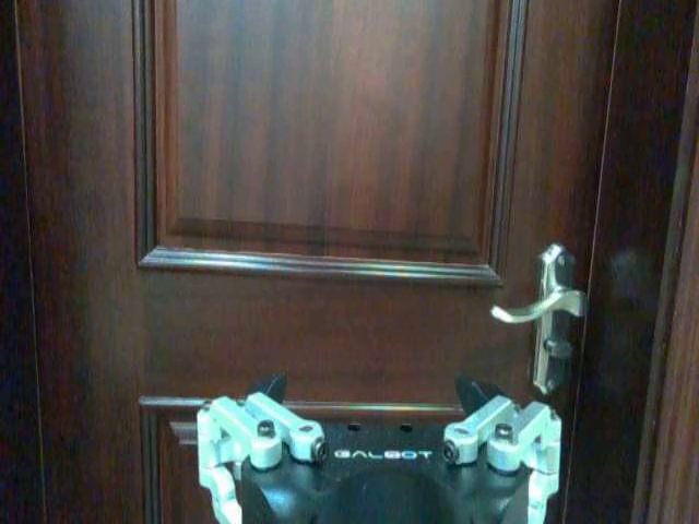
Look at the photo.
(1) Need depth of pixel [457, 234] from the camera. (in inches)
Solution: Around 16.4 in.
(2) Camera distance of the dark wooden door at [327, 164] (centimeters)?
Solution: 38.8 cm or so.
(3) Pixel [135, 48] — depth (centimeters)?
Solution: Approximately 35.5 cm.
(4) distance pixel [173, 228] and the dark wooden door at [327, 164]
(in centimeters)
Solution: About 17.4 cm apart.
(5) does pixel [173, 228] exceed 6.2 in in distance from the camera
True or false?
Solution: true
